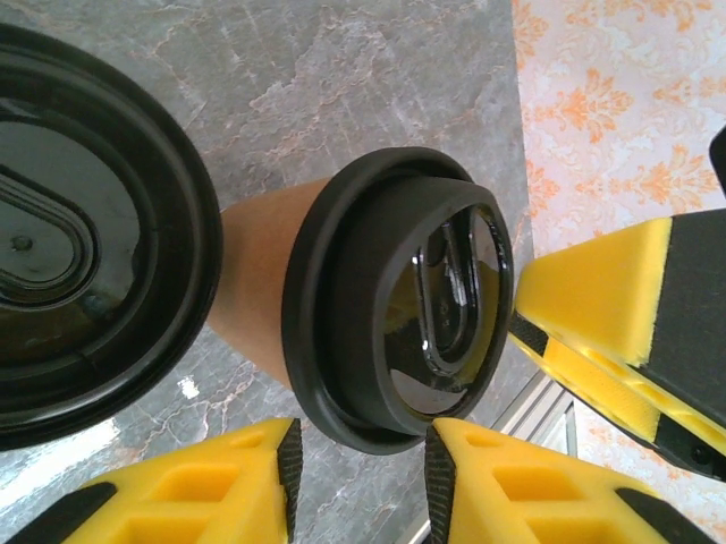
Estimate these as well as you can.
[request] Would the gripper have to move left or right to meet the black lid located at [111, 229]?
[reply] left
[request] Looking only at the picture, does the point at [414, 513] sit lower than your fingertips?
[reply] yes
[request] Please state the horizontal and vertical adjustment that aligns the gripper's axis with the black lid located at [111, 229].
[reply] left by 7.0 cm and up by 2.9 cm
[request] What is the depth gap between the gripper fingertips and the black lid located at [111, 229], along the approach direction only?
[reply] ~4.6 cm
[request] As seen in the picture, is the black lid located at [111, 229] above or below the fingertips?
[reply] above
